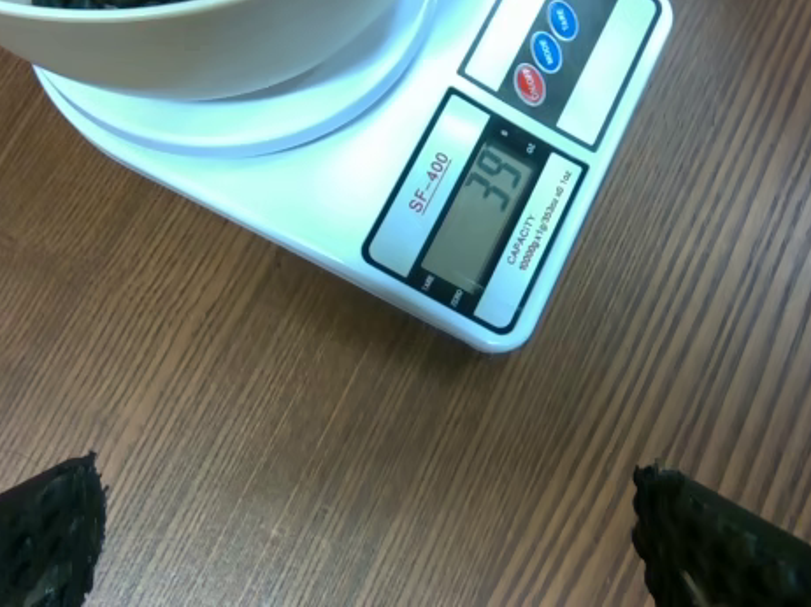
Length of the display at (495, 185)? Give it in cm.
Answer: 5.0 centimetres
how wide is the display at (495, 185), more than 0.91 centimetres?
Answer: Yes
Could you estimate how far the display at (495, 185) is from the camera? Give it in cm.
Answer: 19.1 centimetres
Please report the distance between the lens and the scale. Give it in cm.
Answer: 18.8 centimetres
